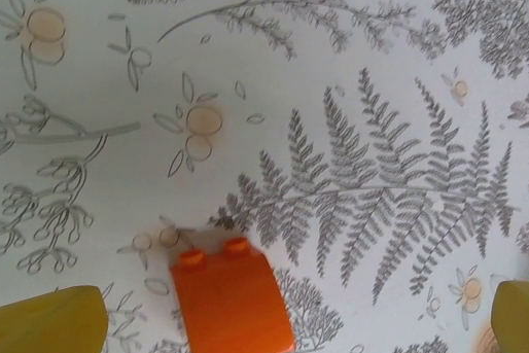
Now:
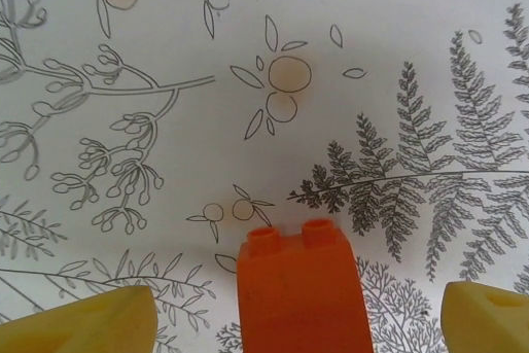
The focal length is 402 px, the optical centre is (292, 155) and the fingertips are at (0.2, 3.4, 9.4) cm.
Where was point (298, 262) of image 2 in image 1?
[225, 273]
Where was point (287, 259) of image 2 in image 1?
[217, 272]
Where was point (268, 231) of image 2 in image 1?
[195, 251]
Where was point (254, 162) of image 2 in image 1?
[177, 195]
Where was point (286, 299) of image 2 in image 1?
[222, 304]
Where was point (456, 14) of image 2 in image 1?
[326, 75]
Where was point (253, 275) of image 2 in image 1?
[190, 288]
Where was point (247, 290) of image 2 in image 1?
[187, 300]
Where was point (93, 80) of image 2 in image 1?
[17, 129]
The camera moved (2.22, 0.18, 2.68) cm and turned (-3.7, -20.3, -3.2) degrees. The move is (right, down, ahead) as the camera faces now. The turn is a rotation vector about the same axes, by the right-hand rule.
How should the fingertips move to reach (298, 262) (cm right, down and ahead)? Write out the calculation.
Match in image 1: (225, 273)
Lens distortion: small
With the camera's turn undone = (225, 273) rotated by (3.7, 20.3, 3.2) degrees = (363, 245)
Shift in x = 363 - 298 = 65 px
Pixels from centre = 363 - 292 = 71 px
Depth = (focal length × move right - pixels from centre × move ahead) / shift = (402 × 2.22 - 71 × 2.68) / 65 = (892.44 - 190.28) / 65 = 702.16 / 65 = 10.8 cm
Right of the camera = (x - centre x) × depth / focal length = (298 - 292) × 10.8 / 402 = 0.2 cm
Down from the camera = (y - centre y) × depth / focal length = (262 - 155) × 10.8 / 402 = 2.9 cm
Offset = (right, down, depth) - fingertips = (0.2, 2.9, 10.8) - (0.2, 3.4, 9.4) = (0.0, -0.5, 1.4) cm
Between the fingers? no
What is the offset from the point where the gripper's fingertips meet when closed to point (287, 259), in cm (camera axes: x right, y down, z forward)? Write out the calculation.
Match in image 1: (217, 272)
Lens distortion: small
With the camera's turn undone = (217, 272) rotated by (3.7, 20.3, 3.2) degrees = (355, 243)
Shift in x = 355 - 287 = 68 px
Pixels from centre = 355 - 292 = 63 px
Depth = (focal length × move right - pixels from centre × move ahead) / shift = (402 × 2.22 - 63 × 2.68) / 68 = (892.44 - 168.84) / 68 = 723.6 / 68 = 10.6 cm
Right of the camera = (x - centre x) × depth / focal length = (287 - 292) × 10.6 / 402 = -0.1 cm
Down from the camera = (y - centre y) × depth / focal length = (259 - 155) × 10.6 / 402 = 2.7 cm
Offset = (right, down, depth) - fingertips = (-0.1, 2.7, 10.6) - (0.2, 3.4, 9.4) = (-0.3, -0.7, 1.2) cm
Between the fingers? maybe
